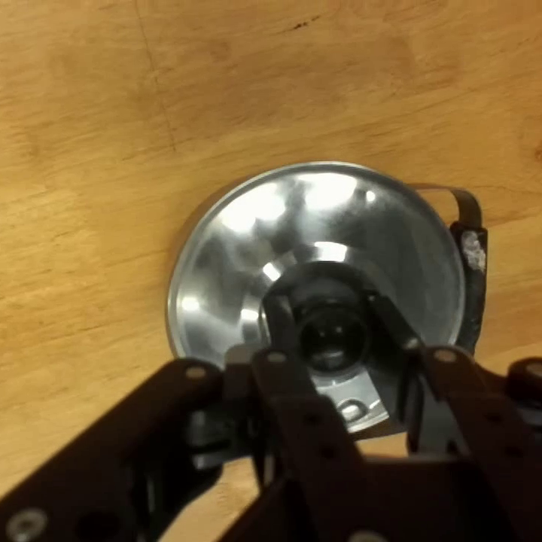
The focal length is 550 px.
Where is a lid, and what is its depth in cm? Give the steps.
Pixel: (319, 211)
Endpoints: (173, 273), (454, 245)
Size in pixels = √((454 - 173)² + (273 - 245)²) = 282 px
Real size ≈ 9.2 cm
Distance = focal length × real size / size in pixels = 550 × 9.2 / 282 = 17.9 cm
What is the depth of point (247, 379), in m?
0.123
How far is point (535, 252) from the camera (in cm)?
30.0
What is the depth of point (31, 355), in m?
0.283
